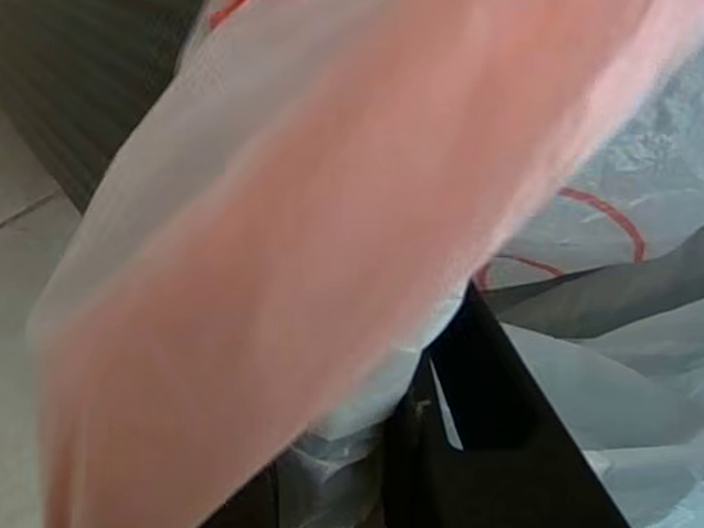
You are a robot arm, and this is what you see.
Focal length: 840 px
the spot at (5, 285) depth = 38cm.
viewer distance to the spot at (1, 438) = 40cm.
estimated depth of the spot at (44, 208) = 39cm.
